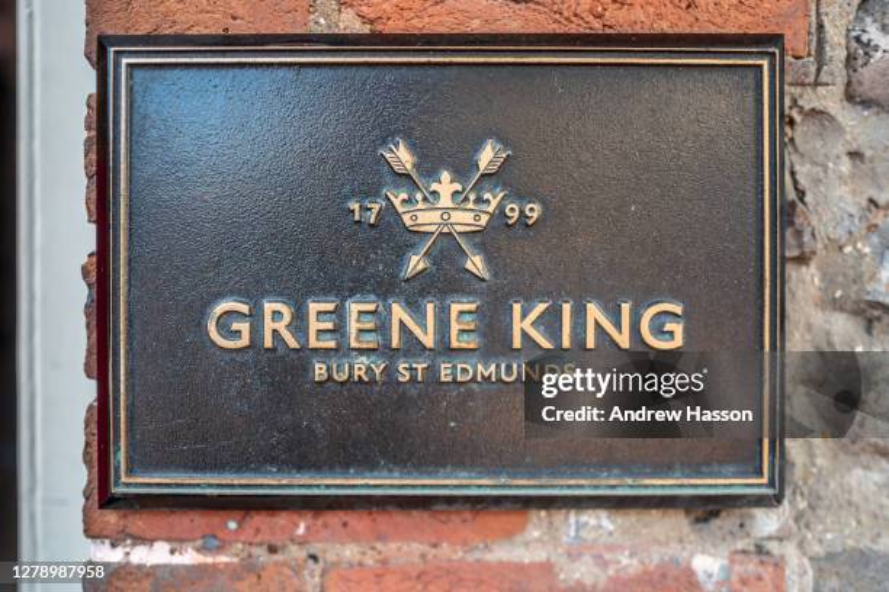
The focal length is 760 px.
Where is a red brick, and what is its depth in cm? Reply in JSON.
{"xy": [289, 523], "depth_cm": 36.8}
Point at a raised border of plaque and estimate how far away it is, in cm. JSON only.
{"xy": [426, 52], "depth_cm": 35.8}
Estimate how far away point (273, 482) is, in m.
0.361
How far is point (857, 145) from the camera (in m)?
0.366
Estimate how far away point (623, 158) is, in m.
0.360
